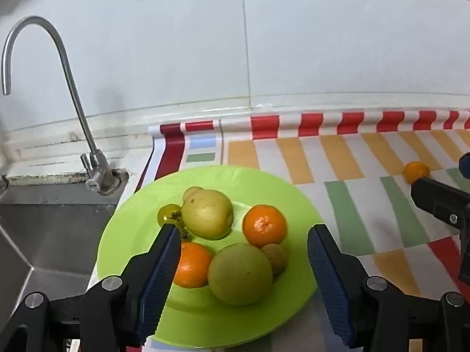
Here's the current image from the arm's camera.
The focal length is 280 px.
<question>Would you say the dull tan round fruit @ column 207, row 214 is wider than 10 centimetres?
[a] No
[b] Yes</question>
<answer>a</answer>
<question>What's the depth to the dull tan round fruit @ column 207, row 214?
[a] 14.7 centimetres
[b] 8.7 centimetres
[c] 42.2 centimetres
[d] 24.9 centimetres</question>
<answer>d</answer>
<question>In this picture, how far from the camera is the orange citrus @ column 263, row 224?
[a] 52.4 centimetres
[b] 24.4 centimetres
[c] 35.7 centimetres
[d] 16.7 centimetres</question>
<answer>b</answer>
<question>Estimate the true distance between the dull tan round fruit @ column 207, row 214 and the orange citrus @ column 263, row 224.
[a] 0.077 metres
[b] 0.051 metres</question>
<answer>b</answer>
